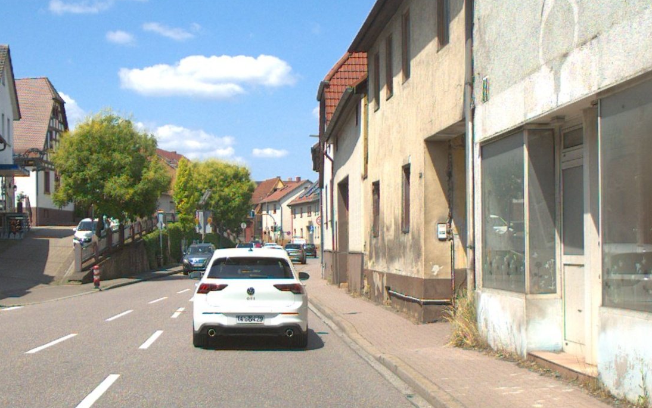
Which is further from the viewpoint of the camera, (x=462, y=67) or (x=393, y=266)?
(x=393, y=266)

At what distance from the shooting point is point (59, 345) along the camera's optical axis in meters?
14.1

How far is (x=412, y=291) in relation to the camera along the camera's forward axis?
1775 centimetres

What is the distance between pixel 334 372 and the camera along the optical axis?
1151 cm

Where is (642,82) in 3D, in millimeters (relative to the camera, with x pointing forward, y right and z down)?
(8073, 2571, -943)

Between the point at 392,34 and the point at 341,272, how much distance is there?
13.7 m

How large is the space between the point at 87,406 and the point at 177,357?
14.6 feet

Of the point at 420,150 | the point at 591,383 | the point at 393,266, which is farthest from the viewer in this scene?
the point at 393,266

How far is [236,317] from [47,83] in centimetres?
6185

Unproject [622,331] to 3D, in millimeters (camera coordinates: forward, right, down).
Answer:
(8410, 2536, 1051)

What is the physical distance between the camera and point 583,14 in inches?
370

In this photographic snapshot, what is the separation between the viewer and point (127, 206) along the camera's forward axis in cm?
4714

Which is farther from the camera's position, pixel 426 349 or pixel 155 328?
pixel 155 328

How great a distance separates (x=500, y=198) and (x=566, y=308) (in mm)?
2209

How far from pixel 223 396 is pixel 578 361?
353cm

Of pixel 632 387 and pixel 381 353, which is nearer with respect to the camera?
pixel 632 387

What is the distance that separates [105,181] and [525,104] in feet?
112

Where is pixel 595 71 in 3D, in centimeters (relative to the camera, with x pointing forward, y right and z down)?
(903, 246, -115)

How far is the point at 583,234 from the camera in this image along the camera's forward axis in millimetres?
10601

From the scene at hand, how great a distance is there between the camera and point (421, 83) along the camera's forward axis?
17263mm

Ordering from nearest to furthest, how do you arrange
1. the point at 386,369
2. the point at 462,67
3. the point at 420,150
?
the point at 386,369 < the point at 462,67 < the point at 420,150

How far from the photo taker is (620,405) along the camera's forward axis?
8016 millimetres

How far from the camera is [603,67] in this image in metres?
8.89
